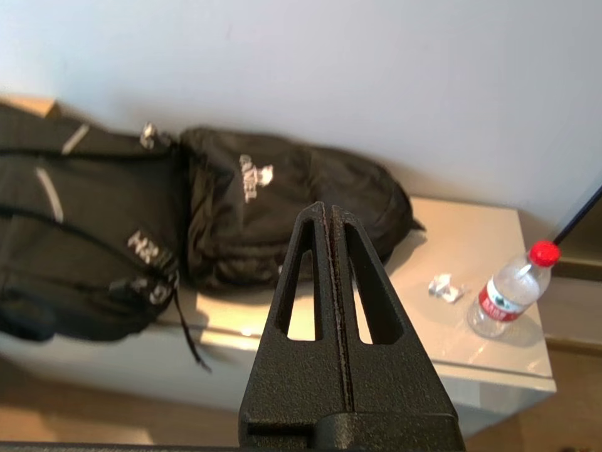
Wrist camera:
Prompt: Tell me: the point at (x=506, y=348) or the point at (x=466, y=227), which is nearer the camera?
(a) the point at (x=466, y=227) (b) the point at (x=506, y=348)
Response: b

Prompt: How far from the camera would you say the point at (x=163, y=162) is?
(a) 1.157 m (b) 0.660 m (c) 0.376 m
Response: b

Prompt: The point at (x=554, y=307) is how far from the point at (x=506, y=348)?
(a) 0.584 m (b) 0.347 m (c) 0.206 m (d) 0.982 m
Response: a

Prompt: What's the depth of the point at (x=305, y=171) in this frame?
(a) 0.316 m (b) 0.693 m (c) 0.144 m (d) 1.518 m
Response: b

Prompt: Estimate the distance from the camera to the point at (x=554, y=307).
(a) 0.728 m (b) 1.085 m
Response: b

